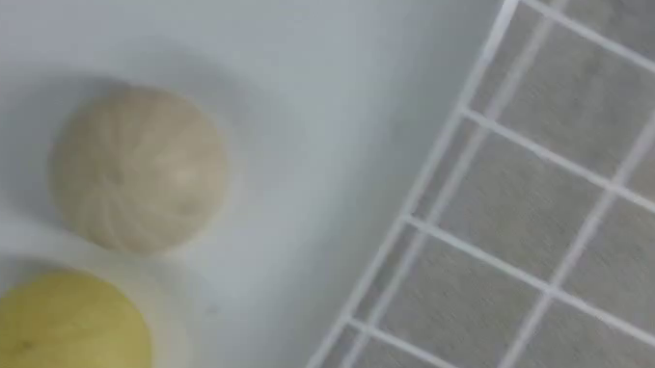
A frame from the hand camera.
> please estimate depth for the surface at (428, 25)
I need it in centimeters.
27.1 cm
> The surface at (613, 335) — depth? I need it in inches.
11.0 in
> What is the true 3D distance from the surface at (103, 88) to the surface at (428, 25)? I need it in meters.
0.104 m
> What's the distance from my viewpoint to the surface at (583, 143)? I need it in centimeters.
27.7 cm
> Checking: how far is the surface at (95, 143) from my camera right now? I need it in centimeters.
25.3 cm
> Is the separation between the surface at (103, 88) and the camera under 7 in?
no
